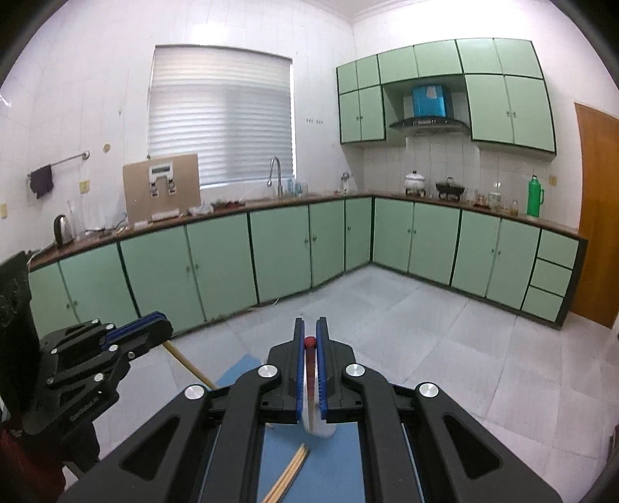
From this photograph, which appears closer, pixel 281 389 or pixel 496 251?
pixel 281 389

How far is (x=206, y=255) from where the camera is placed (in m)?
1.410

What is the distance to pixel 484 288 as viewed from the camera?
5.300 feet

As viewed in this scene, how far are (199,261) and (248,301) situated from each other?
492mm

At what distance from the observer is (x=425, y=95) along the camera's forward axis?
66.87 inches

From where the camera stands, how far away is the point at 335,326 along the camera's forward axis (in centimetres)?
156.1

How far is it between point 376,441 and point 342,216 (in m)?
2.122

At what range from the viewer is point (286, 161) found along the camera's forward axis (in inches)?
87.14

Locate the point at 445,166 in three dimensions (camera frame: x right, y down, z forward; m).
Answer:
(1.447, -1.027, 2.072)

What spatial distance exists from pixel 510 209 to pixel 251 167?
7.601 feet

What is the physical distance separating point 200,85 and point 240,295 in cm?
180.7

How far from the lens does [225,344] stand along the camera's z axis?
1386 mm

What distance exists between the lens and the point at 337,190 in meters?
2.711

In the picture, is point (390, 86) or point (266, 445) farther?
point (390, 86)

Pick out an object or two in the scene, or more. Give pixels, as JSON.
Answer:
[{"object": "red-patterned bamboo chopstick", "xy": [310, 379]}]

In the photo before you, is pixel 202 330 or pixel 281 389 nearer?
pixel 281 389

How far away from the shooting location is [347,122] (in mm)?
2390

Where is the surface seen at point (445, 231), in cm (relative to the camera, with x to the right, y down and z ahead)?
(118.4, -28.3, 181.1)
